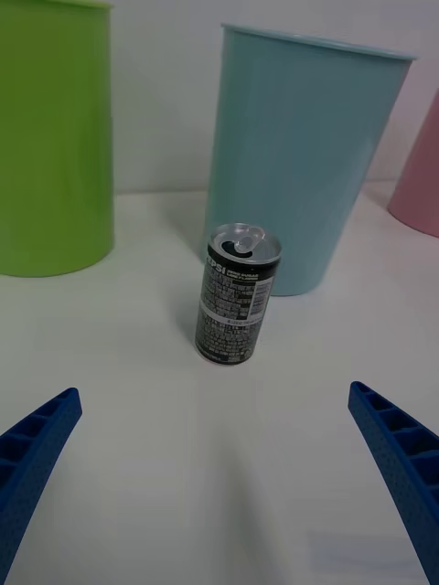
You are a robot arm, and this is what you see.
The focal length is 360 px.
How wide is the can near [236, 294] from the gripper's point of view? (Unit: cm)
Around 5.0 centimeters
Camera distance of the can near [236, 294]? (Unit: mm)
Around 248 millimeters
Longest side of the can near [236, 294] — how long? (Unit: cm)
Around 11.2 centimeters
